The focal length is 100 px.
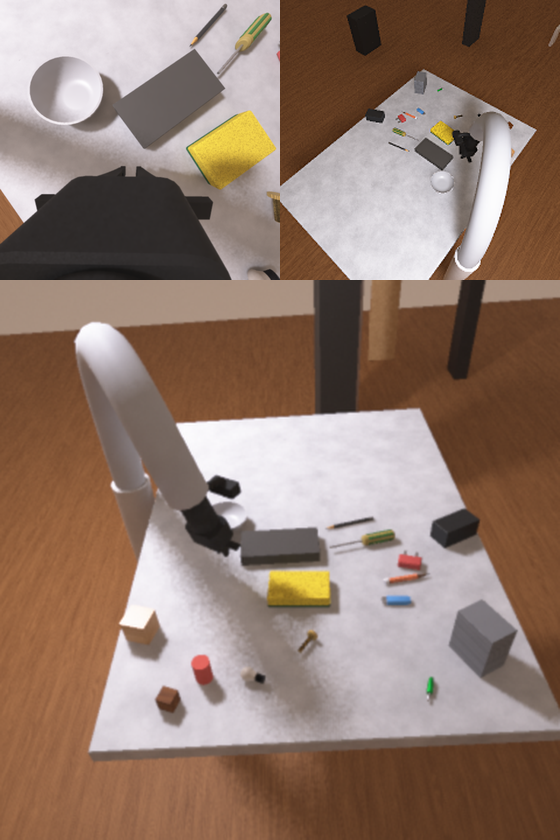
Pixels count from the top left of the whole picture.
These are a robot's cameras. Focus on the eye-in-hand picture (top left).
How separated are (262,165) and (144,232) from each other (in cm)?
25.9

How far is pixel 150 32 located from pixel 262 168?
0.31 m

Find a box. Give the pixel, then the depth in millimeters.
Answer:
(168, 98), 151 millimeters

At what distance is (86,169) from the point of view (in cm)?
16.2

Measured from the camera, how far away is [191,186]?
16.9 centimetres

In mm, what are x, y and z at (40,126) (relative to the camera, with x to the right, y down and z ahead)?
(-160, -22, 163)

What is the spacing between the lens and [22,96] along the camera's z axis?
16.4 cm

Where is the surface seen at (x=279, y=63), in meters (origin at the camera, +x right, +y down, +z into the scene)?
(0.266, -0.146, 0.193)

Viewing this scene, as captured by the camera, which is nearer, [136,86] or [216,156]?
[216,156]

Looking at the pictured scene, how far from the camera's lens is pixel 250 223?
17.1 cm

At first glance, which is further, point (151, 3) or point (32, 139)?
point (151, 3)

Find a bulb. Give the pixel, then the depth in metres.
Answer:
[262,275], 0.153 metres

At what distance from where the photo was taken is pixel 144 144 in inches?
5.70

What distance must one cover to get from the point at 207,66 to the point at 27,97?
0.29m

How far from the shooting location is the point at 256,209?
173 mm

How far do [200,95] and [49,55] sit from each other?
257mm

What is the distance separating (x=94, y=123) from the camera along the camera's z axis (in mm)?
167

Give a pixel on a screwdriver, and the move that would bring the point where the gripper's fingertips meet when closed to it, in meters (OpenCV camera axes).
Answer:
[249,36], offset (0.192, -0.208, 0.046)

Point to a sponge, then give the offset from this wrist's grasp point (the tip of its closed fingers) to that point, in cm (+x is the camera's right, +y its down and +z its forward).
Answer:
(231, 149), offset (14.7, -2.2, 3.0)

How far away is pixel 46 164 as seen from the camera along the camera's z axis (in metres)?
0.16

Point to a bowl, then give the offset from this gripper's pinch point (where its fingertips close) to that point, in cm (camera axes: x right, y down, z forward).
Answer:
(65, 89), offset (-11.0, -11.8, 4.3)

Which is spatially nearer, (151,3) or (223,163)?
(223,163)

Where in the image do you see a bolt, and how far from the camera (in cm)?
(276,204), 16.4 cm
